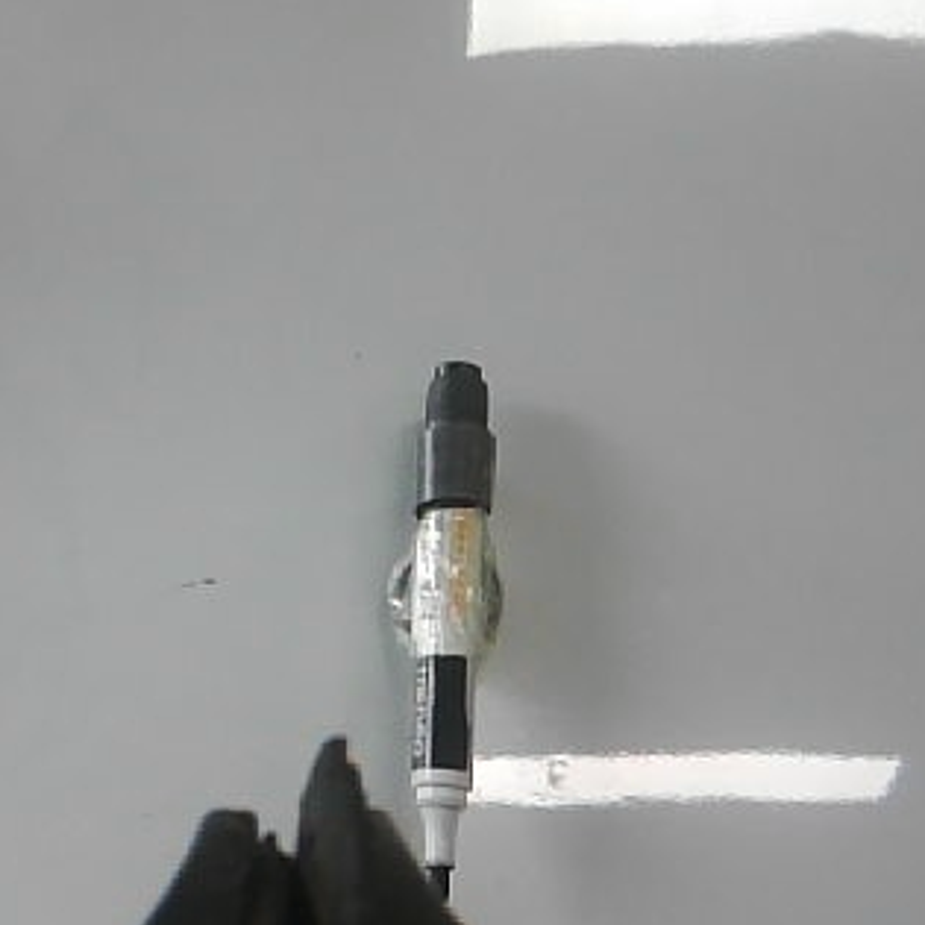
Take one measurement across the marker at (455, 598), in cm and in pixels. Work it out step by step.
Physical span: about 12.8 cm
Endpoints: (455, 362), (455, 864)
Span in pixels = 864 - 362 = 502 px
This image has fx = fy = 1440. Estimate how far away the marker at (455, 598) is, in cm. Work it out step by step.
Distance from the camera = focal length * physical span / span in pixels = 1440 * 12.8 / 502 = 36.7 cm
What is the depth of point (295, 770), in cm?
37.2
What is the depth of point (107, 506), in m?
0.386
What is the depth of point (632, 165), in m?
0.405
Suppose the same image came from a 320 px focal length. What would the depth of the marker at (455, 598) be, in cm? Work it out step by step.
Distance from the camera = focal length * physical span / span in pixels = 320 * 12.8 / 502 = 8.2 cm
